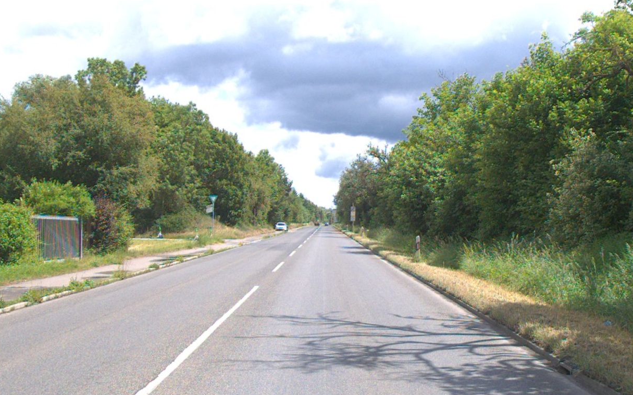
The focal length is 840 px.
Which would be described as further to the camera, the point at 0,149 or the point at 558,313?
the point at 0,149

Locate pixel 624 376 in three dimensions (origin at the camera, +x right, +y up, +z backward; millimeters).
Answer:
(2847, -1573, -7640)

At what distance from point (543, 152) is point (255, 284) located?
1247 centimetres

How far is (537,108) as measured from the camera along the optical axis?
28290 mm

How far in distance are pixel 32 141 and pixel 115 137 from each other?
144 inches

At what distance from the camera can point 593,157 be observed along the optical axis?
76.4ft

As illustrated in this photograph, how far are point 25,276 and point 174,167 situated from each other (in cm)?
5604

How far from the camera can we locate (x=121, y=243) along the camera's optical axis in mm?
37697

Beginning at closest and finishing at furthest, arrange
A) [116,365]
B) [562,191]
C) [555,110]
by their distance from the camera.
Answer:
[116,365]
[562,191]
[555,110]

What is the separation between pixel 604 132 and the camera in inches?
1030

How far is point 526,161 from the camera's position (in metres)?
29.2

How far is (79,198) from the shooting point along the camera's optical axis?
116 feet

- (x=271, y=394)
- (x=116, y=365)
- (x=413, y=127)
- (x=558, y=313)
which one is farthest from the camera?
(x=413, y=127)

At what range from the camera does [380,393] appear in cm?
754

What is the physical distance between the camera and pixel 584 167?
921 inches

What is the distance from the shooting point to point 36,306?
17.2 meters

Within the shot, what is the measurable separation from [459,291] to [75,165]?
82.9 feet

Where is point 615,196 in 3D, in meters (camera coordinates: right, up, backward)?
(8.20, 0.01, -22.87)

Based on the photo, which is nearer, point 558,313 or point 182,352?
point 182,352

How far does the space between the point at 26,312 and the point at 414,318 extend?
24.3 feet

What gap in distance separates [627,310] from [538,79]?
59.7ft

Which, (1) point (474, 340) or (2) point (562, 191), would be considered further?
(2) point (562, 191)

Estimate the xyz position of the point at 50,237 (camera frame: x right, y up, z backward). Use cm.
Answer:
(-958, -137, -3062)
